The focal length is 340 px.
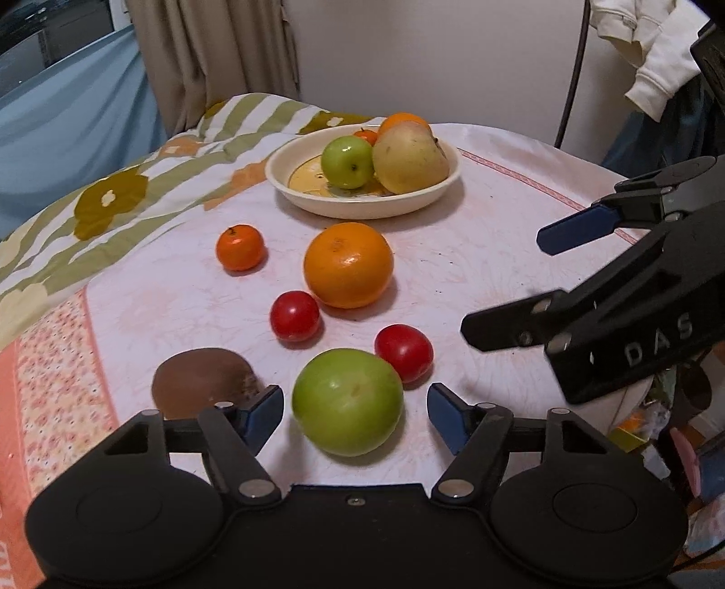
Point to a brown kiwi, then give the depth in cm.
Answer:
(200, 381), 15.5 cm

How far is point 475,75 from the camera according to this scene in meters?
0.754

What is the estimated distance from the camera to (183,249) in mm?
283

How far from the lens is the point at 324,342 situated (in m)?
0.210

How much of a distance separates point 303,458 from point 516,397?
4.84 inches

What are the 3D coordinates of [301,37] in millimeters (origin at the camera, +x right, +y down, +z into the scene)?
(-228, -1160, 1039)

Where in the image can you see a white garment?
(644,55)

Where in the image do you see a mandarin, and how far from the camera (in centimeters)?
(240, 247), 24.2 centimeters

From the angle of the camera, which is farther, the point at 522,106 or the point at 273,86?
the point at 273,86

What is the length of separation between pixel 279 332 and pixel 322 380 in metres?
0.070

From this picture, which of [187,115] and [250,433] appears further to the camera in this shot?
[187,115]

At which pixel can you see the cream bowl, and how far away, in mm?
(363, 206), 254 mm

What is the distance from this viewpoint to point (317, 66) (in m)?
1.112

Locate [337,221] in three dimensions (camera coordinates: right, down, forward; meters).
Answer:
(-0.016, -0.083, 0.290)

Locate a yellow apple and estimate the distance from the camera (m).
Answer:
(410, 156), 0.251 m

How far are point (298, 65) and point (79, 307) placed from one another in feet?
4.688

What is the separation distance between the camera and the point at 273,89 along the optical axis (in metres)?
1.238

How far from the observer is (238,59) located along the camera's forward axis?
38.46 inches

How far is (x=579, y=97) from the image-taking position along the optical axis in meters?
0.585

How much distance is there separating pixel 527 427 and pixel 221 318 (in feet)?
0.668

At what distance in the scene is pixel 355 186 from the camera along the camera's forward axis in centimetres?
30.3

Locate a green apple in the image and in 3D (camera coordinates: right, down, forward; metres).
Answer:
(347, 161), at (-0.008, -0.141, 0.287)

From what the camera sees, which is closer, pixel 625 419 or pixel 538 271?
pixel 625 419
